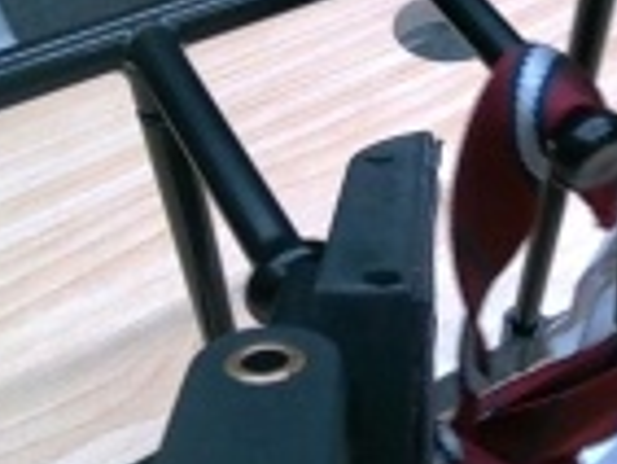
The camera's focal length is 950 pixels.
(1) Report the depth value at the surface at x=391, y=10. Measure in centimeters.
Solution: Looks like 43.3 cm.
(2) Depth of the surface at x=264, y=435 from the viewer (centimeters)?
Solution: I'd estimate 6.4 cm.
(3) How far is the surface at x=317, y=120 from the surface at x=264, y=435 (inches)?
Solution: Roughly 13.1 in.
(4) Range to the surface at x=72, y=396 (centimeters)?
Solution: Approximately 32.2 cm.
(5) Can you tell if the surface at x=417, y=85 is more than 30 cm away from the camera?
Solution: yes
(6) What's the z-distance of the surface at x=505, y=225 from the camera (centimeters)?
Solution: Maybe 13.9 cm.
